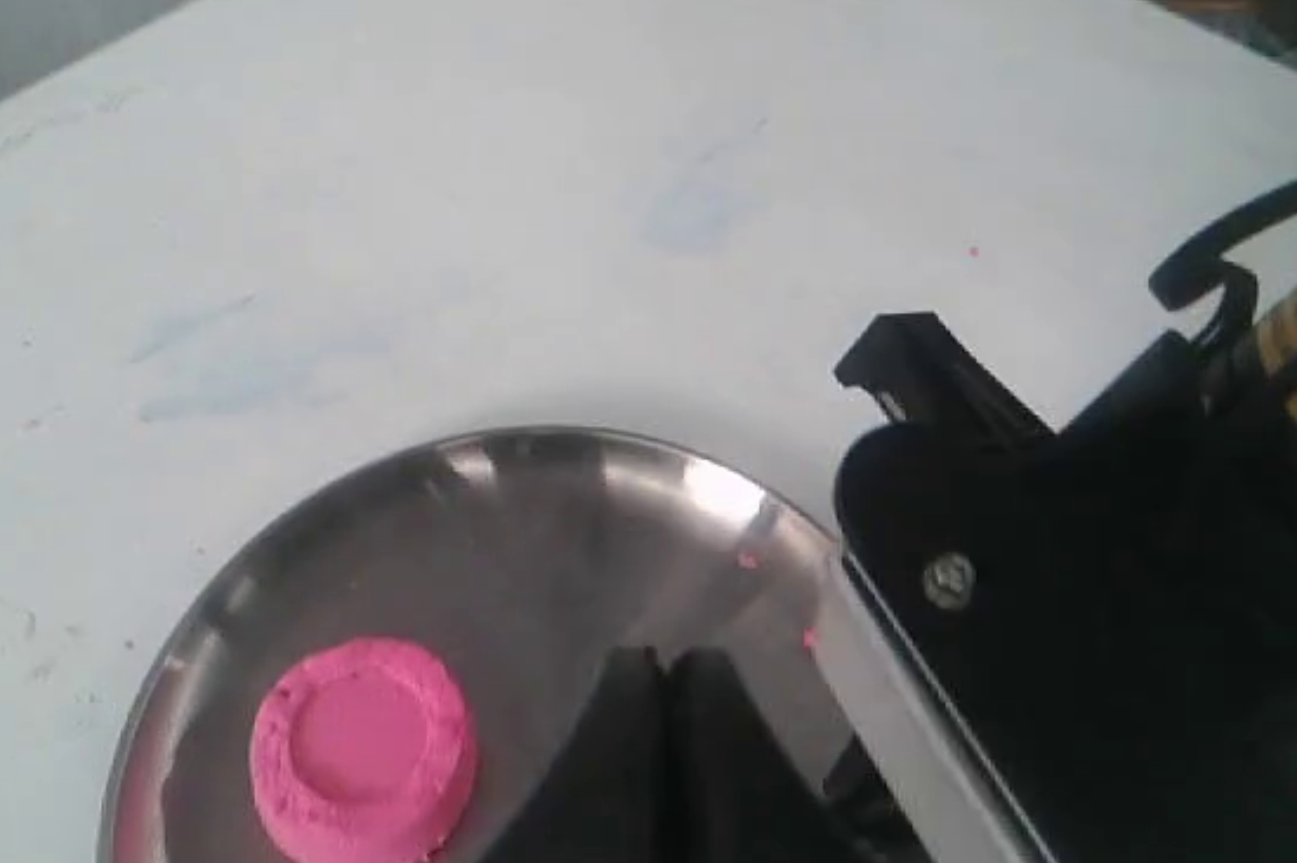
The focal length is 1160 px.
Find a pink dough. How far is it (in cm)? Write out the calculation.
Pixel: (361, 746)
Endpoints: (251, 759), (475, 759)
Size in pixels = 475 - 251 = 224 px
True size ≈ 6.5 cm
Distance from the camera = focal length · true size / size in pixels = 1160 · 6.5 / 224 = 33.7 cm
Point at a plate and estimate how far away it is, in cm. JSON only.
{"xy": [524, 552], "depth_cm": 42.7}
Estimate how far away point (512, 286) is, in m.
0.51
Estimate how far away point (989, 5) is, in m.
0.68
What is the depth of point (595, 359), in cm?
48.9
